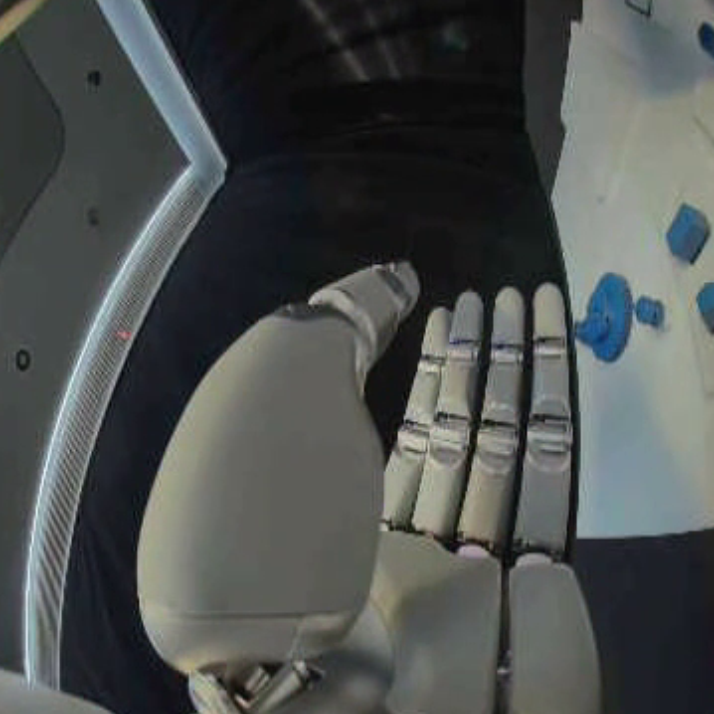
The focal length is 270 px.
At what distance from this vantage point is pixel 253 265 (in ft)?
3.135

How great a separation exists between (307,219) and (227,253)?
39.6cm

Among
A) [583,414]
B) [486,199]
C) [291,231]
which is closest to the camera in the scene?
[583,414]

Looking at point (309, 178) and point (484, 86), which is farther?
point (309, 178)

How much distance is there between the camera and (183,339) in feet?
3.148

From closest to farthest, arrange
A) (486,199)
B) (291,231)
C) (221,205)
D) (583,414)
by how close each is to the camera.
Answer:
(583,414) → (486,199) → (291,231) → (221,205)

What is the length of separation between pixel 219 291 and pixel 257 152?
844 mm

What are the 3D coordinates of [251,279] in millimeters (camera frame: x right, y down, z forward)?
(-391, -233, 931)

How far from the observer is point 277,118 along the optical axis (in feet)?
3.835

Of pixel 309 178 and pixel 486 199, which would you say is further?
pixel 309 178

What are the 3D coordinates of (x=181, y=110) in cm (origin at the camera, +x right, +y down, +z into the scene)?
(-100.0, -114.5, 108.9)

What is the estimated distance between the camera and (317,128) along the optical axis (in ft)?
3.778

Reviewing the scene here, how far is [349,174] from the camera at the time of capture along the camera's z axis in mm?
962

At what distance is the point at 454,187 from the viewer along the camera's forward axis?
76.8 cm

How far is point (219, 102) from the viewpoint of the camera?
1147 mm

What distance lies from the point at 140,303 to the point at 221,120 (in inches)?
38.48

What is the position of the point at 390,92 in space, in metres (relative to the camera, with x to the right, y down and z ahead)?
(0.143, -0.909, 0.927)

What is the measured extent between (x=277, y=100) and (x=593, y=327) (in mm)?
1481

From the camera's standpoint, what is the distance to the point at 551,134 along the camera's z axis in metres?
0.283

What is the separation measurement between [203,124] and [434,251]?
1511mm

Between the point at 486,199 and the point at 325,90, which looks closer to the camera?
the point at 486,199

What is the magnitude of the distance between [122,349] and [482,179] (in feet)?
5.498

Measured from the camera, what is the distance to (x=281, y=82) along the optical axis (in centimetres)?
102.0
